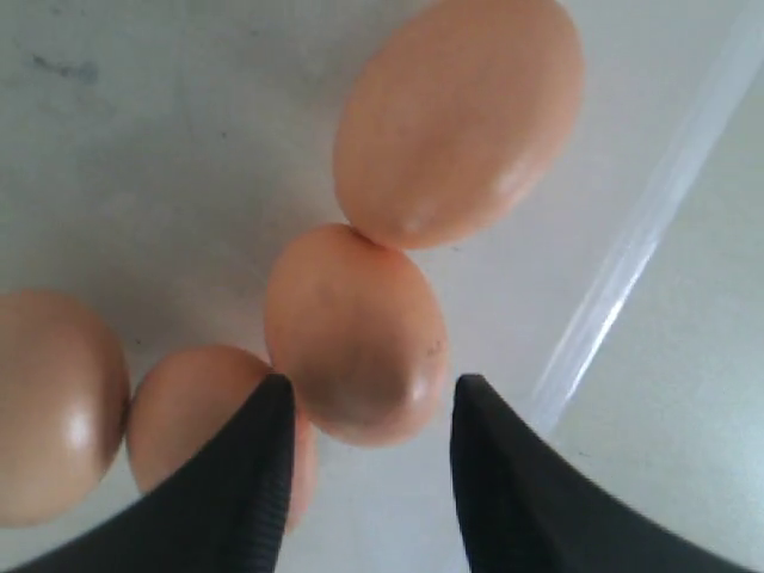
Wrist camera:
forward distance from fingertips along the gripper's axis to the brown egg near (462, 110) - 0.8 centimetres
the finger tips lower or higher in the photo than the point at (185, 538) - Higher
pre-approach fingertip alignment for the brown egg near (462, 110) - Right: 1.6 centimetres, up: 6.0 centimetres
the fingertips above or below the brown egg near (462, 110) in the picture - Below
